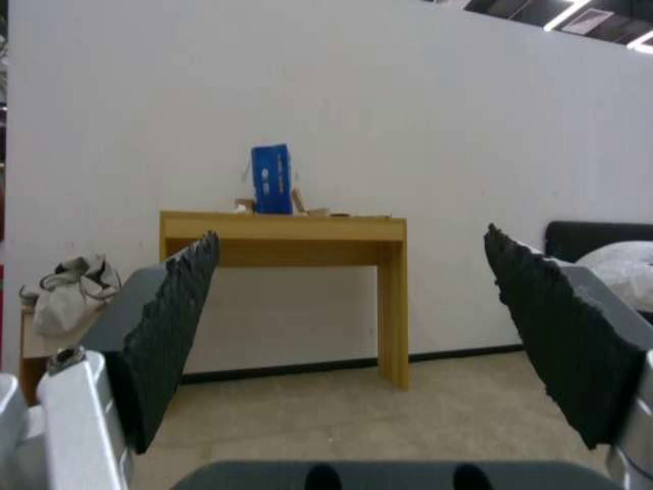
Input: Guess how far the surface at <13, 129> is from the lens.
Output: 75 inches
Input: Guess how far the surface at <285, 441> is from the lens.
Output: 56 inches
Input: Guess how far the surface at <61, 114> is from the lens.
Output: 77 inches
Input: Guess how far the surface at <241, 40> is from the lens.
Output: 88 inches
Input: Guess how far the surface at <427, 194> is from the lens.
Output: 100 inches
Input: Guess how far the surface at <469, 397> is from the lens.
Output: 72 inches
